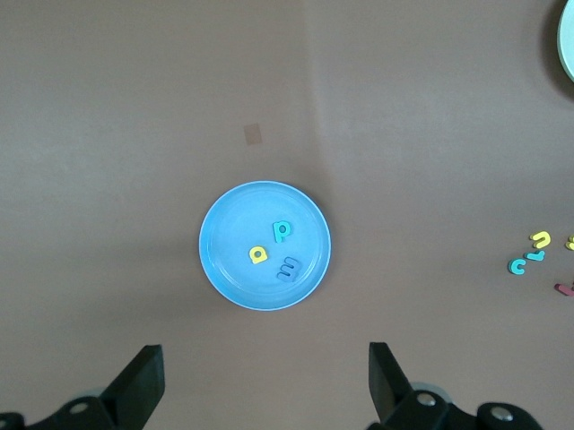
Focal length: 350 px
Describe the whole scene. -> A round blue plate holding a few small colourful letter-shaped pieces sits on a plain greyish-brown surface. More small colourful pieces lie loose on the right, and part of a pale turquoise object shows at the upper right edge. Black gripper parts reach in from the bottom of the photo.
How far away does the blue plate at (224, 269) sit from the point where this was shot? [m] -> 0.542 meters
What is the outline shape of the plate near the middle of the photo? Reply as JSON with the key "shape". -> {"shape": "circle"}
Hey, how wide's the blue plate at (224, 269)? [m] -> 0.200 meters
